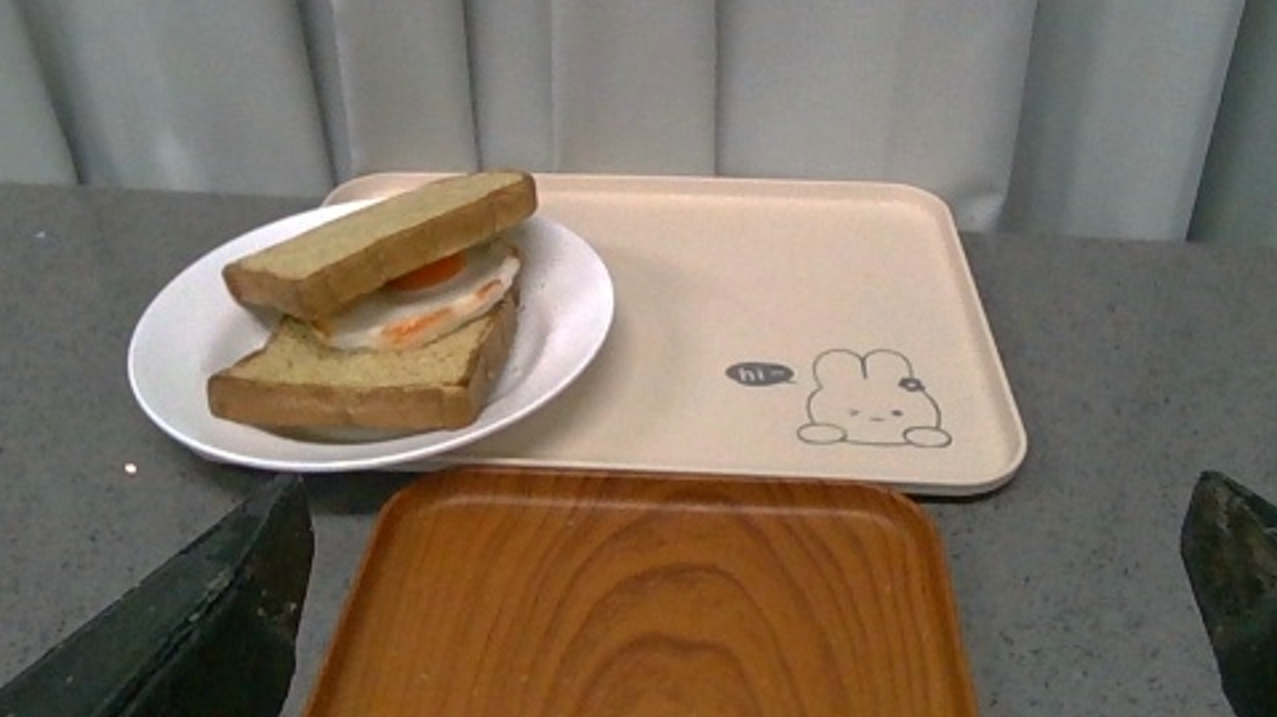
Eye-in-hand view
- Before I go further, how long is the toast at [307, 275]? (in inches) Format: JSON
- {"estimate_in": 5.9}
- What's farther from the viewpoint: the plate at [195, 329] or the orange wood-grain tray at [641, 681]? Format: JSON
- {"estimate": "plate"}
- Guess how far the toast at [307, 275] is from the lens. (in inches) Format: JSON
- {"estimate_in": 18.6}
- Straight-line distance, the plate at [195, 329] to the toast at [307, 275]? (in inches) Format: JSON
- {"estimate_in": 3.6}
